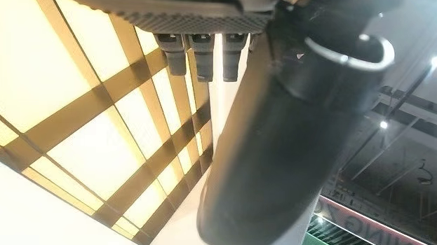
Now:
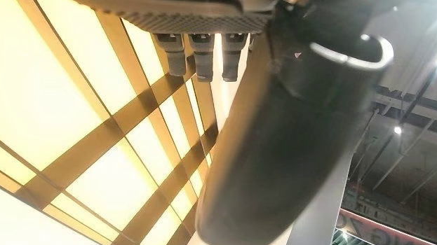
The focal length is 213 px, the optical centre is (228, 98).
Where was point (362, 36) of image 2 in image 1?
on the gripper
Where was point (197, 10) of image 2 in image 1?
on the gripper
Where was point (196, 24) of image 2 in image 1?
on the gripper
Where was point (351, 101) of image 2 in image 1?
on the gripper
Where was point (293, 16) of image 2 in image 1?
on the gripper
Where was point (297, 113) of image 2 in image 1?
on the gripper
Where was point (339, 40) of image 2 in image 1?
on the gripper
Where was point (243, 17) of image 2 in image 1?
on the gripper
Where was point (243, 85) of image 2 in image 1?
on the gripper
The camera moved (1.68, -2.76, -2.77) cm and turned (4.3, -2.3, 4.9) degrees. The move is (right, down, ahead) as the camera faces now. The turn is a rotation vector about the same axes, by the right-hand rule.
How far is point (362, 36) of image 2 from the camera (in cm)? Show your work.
Match in image 1: it moves with the camera, so can't triangulate
Depth ~ 5.5 cm
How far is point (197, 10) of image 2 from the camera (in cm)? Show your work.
Match in image 1: it moves with the camera, so can't triangulate
Depth ~ 6.0 cm
